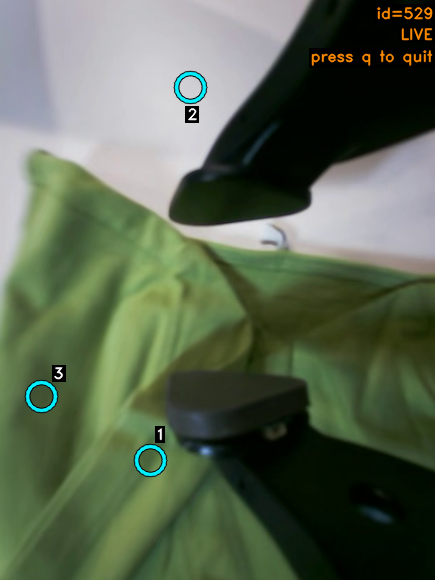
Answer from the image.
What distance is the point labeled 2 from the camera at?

18.7cm.

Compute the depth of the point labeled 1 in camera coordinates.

13.2cm.

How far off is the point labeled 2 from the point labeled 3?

17.4cm.

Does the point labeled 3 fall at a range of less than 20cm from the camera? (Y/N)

Y.

